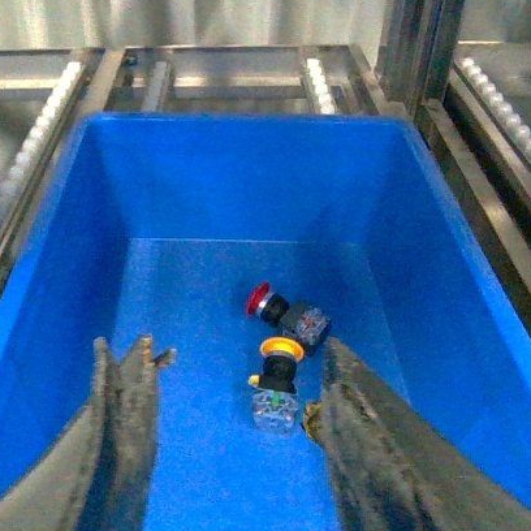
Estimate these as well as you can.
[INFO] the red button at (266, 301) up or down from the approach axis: down
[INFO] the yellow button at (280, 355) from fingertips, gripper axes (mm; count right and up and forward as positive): (67, -256, 274)
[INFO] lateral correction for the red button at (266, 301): right
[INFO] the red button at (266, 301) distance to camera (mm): 523
